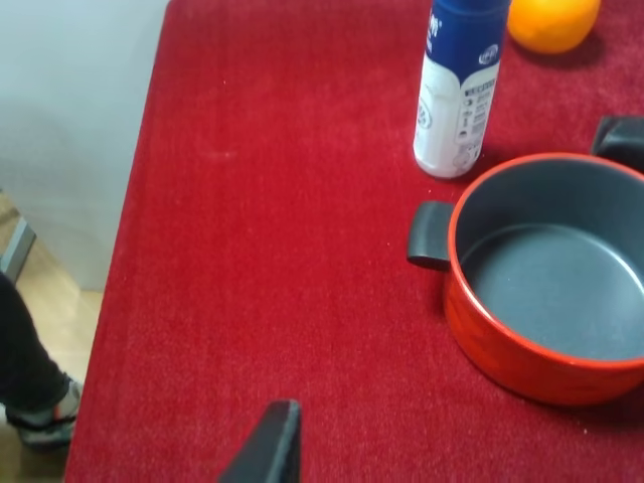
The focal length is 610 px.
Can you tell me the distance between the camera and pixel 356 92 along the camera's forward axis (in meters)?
0.50

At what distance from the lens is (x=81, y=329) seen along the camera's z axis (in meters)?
1.19

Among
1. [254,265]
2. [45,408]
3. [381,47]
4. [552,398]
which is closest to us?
[552,398]

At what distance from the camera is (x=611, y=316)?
14.26 inches

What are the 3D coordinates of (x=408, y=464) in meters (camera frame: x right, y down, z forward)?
(0.045, 0.118, 0.325)

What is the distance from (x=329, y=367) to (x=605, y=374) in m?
0.15

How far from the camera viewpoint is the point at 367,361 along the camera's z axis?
36.2 cm

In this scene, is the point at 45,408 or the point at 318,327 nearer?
the point at 318,327

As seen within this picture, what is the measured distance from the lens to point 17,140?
863 millimetres

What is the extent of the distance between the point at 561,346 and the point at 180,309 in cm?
23.1

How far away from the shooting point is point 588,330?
358 mm

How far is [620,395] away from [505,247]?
0.11 m

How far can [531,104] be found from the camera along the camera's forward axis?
1.581 feet

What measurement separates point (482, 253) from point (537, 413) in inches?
4.06

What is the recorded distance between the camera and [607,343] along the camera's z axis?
1.157 feet

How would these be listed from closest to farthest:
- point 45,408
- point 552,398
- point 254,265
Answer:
1. point 552,398
2. point 254,265
3. point 45,408

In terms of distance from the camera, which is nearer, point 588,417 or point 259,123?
point 588,417

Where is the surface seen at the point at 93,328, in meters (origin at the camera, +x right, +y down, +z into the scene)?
(-0.439, 0.169, 1.183)

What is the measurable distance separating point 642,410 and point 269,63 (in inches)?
14.73

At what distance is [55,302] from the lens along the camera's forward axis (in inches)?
48.12

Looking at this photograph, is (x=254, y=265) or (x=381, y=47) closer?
(x=254, y=265)

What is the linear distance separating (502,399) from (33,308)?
3.616ft

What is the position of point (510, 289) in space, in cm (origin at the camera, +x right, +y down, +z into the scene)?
(11.6, 3.0, 37.7)
